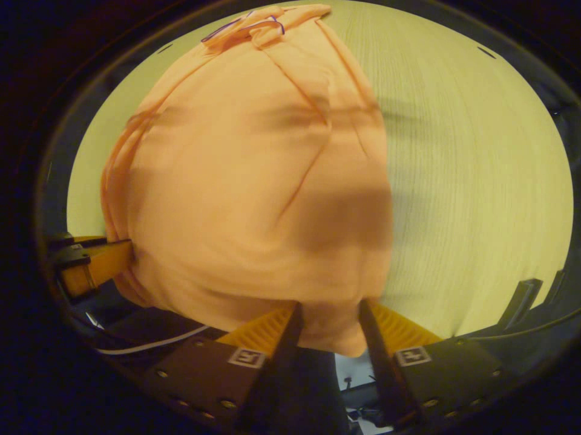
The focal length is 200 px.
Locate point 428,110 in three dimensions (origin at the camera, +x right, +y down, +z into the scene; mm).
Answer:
(105, -102, 105)

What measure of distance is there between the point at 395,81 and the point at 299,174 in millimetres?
130

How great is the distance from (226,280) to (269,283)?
0.04m

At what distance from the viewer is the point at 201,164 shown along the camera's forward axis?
0.13 meters

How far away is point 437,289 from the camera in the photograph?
0.11 metres

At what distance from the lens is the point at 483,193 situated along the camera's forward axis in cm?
9.8

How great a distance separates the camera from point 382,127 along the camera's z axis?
0.364ft

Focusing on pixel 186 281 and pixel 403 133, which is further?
pixel 186 281

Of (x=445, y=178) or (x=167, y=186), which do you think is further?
(x=167, y=186)

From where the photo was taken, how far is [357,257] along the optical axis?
4.71 inches

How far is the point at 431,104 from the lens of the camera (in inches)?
4.10

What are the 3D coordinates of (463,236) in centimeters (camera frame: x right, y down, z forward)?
(13.0, 1.6, 10.4)

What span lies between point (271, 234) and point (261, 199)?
2.7cm

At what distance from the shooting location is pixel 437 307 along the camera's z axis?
109 mm

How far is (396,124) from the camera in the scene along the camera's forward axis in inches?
4.39

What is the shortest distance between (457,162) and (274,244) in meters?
0.16

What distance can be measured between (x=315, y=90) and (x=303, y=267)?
0.15 metres

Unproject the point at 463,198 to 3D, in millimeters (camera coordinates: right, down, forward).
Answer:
(129, -18, 103)

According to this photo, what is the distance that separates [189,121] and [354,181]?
151mm

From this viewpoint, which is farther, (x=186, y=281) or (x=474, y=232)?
(x=186, y=281)

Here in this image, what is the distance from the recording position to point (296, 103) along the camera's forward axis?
0.12 m
